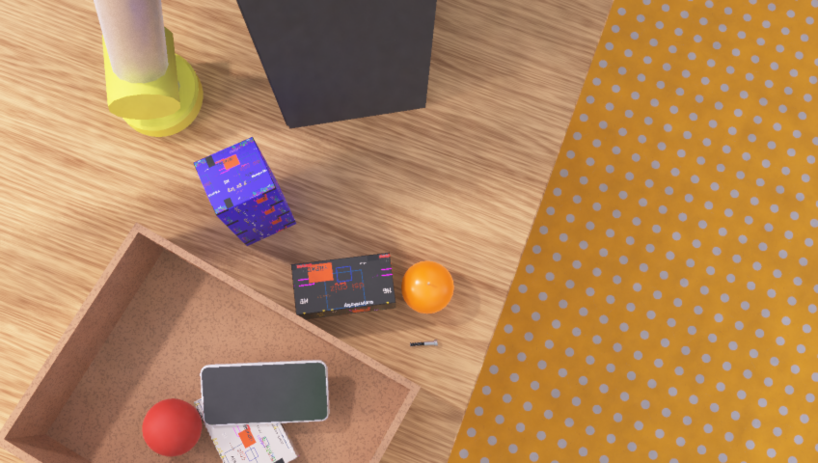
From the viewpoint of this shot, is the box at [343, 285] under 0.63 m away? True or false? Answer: false
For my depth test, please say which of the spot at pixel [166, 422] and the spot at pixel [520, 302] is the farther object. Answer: The spot at pixel [520, 302] is the farther one.
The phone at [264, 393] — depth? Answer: I'd estimate 1.04 m.
